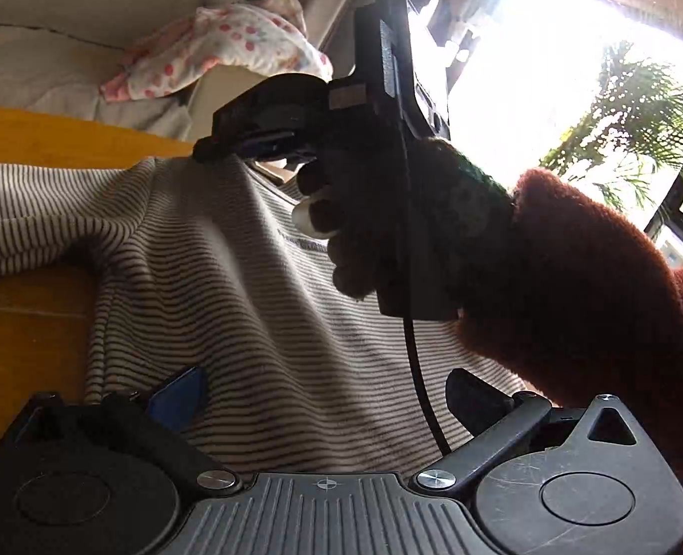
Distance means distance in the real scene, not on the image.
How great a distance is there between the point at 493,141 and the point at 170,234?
107.23 inches

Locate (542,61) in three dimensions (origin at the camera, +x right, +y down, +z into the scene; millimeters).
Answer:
(1361, -1439, 1933)

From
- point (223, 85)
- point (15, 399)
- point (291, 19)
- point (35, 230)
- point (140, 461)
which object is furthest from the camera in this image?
point (291, 19)

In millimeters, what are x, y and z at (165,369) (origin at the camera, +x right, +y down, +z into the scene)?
(-69, 36, 132)

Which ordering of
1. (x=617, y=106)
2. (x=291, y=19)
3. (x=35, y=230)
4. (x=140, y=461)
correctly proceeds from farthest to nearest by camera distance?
1. (x=617, y=106)
2. (x=291, y=19)
3. (x=35, y=230)
4. (x=140, y=461)

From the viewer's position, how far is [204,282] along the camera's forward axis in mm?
158

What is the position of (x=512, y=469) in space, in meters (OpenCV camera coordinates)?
(0.034, 0.037, 0.060)

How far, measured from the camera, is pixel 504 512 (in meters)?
0.049

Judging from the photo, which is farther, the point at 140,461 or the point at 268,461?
the point at 268,461

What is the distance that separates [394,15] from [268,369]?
16.4 centimetres

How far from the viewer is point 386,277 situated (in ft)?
0.598

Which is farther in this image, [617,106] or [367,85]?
[617,106]

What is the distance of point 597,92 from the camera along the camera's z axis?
154.5cm

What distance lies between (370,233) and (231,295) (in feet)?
0.234

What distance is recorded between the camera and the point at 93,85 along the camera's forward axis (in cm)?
57.9

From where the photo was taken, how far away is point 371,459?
148 mm

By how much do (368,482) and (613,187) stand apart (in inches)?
86.03

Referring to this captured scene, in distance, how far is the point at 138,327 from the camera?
0.139 m

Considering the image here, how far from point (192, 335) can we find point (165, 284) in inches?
1.14

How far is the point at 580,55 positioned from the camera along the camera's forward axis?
65.27 inches

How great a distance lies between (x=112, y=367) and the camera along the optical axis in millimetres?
120

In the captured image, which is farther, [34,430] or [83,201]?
[83,201]

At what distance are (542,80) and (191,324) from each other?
2.696 metres
